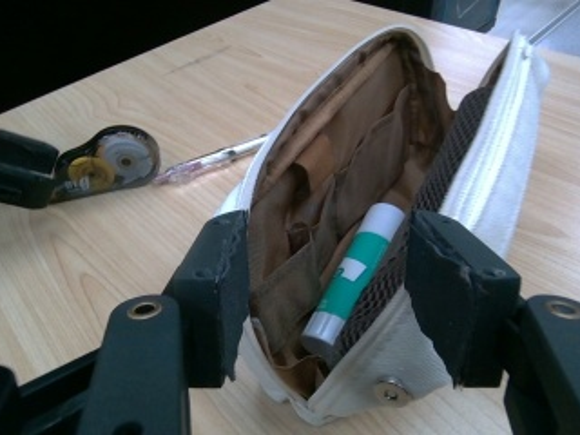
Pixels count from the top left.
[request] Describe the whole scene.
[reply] An open white zip pouch with a brown lining sits on a light wood-grain table, with a green and white tube inside it. A pen and a correction tape dispenser lie on the table to the left. Black gripper fingers reach in from the bottom on both sides of the pouch.
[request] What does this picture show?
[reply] It shows a gripper's black fingers around an open pencil case on a wooden table, with some stationery in and near it.
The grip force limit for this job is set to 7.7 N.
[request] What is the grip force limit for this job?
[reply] The grip force limit is 7.7 N.
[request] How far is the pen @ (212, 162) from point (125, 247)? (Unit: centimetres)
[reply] 9.3
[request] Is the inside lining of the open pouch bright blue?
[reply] No, it's brown.
